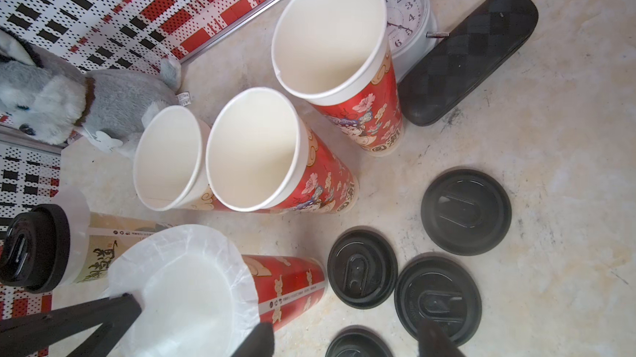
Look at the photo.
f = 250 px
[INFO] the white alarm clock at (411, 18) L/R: Right
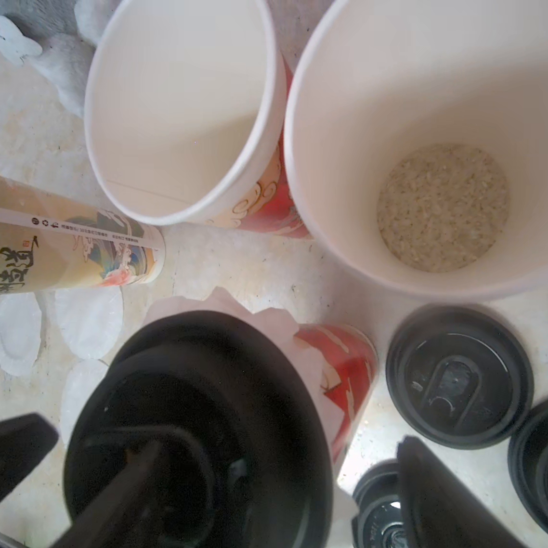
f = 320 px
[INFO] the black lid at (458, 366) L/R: Right
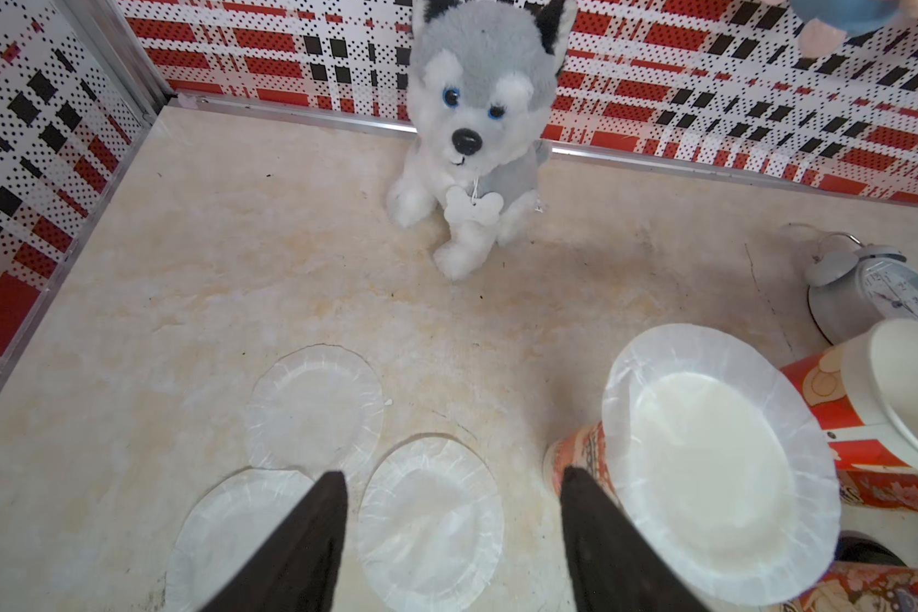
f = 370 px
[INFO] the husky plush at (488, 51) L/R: Right
